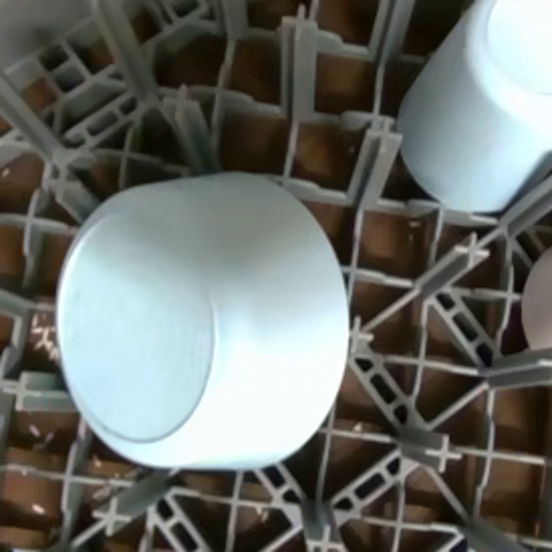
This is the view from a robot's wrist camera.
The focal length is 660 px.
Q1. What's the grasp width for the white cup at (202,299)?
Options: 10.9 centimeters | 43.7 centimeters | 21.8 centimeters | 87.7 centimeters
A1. 10.9 centimeters

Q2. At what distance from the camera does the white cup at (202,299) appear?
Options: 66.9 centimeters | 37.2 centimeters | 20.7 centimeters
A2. 20.7 centimeters

